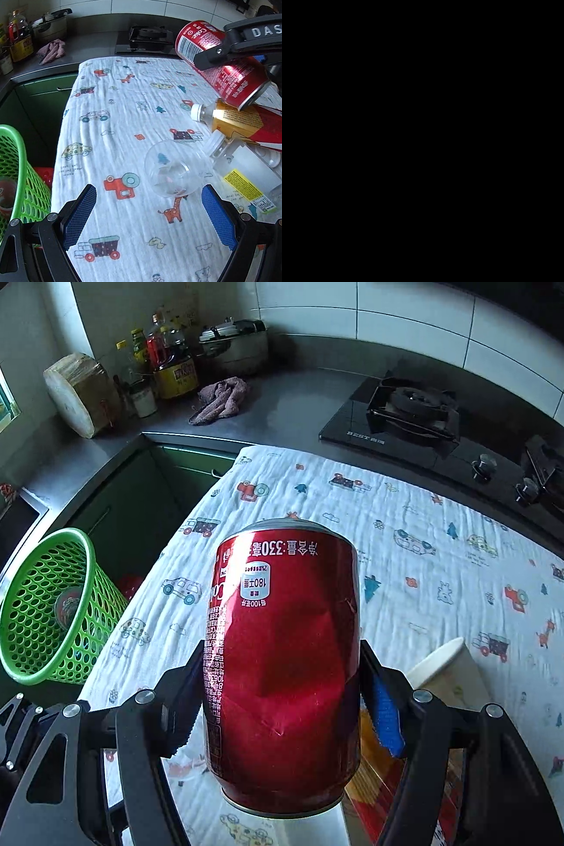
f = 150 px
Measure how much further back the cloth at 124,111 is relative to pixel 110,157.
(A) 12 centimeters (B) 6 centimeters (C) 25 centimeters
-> B
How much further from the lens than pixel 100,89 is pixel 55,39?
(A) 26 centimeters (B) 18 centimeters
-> A
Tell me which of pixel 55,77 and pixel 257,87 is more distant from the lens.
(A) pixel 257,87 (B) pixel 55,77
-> B
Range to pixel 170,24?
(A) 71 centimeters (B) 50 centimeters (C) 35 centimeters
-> A
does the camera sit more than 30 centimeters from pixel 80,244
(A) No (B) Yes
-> A
